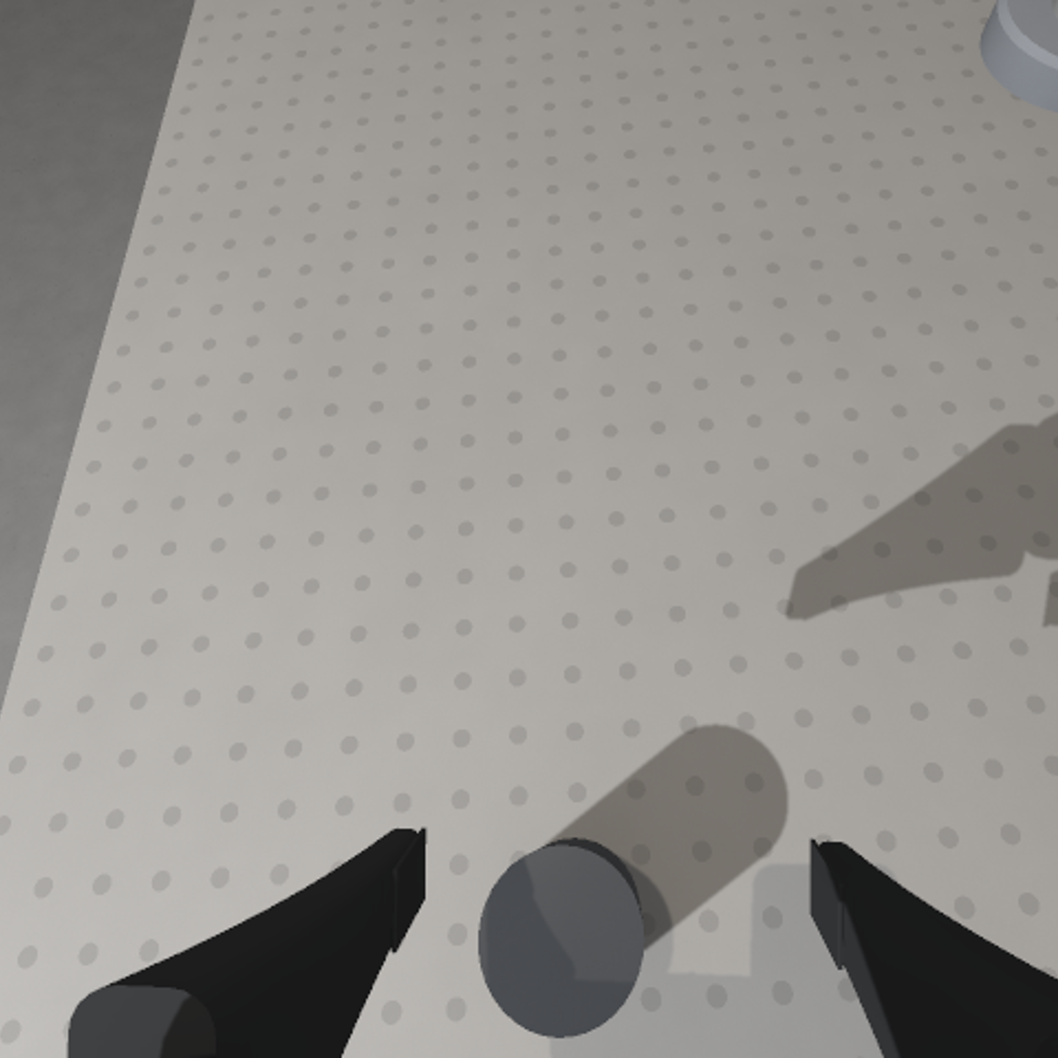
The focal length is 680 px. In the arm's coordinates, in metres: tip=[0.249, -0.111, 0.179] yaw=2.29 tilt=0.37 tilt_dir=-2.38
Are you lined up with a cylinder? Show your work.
Cylinder: pixel (563, 937)
Where the gripper would land: (619, 843)
Gap right in the picture ≈ -0.013 m
Gap up in the picture ≈ -0.019 m
Picture right, in the arm's axes = (cos(yaw), sin(yaw)) = (cos(2.29), sin(2.29)) = (-0.659, 0.752)
Picture up, in the arm's axes = (-sin(yaw), cos(yaw)) = (-0.752, -0.659)
Move = gap right × picture right + gap up × picture up = -0.013 × (-0.659, 0.752) + (-0.019) × (-0.752, -0.659) = (0.023, 0.003) m
Goal = tip + move = (0.249, -0.111) + (0.023, 0.003) = (0.272, -0.108) m
Distance to move = √(0.023² + 0.003²) = 0.023 m
Lined up (within 0.02 m)? 0.023 ≥ 0.02, so no
